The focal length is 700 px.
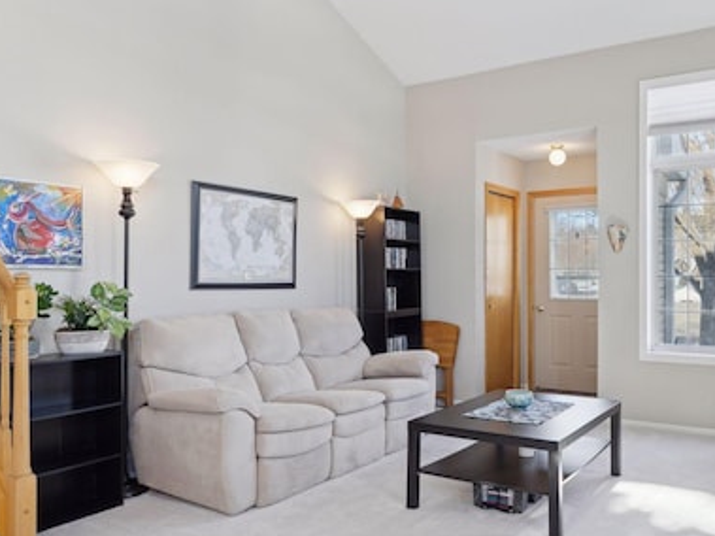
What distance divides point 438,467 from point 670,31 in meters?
3.81

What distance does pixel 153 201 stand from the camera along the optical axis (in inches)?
169

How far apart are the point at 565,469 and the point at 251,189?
2.82 meters

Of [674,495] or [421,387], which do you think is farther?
[421,387]

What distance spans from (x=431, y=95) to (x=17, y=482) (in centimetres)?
501

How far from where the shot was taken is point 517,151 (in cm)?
672

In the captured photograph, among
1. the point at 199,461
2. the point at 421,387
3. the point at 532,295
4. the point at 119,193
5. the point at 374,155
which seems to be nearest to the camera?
the point at 199,461

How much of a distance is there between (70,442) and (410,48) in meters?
4.28

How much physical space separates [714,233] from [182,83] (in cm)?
400

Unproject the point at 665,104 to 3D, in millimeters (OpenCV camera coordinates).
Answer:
(2380, -1258, 5429)

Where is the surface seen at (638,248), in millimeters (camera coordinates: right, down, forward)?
(2176, -150, 5388)

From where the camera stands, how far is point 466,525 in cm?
320

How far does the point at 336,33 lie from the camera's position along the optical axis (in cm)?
590

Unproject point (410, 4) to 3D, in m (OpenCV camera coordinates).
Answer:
(0.42, -2.09, 5.64)

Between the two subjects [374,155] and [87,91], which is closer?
[87,91]

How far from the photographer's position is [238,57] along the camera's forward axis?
194 inches

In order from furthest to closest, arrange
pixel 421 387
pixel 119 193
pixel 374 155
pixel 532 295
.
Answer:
1. pixel 532 295
2. pixel 374 155
3. pixel 421 387
4. pixel 119 193

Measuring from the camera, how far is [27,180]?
363cm

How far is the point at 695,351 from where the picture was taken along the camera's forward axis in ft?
17.2

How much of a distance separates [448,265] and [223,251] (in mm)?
2413

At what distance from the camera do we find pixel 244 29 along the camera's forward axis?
499cm

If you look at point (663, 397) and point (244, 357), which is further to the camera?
point (663, 397)

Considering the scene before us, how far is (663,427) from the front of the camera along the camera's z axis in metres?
5.21
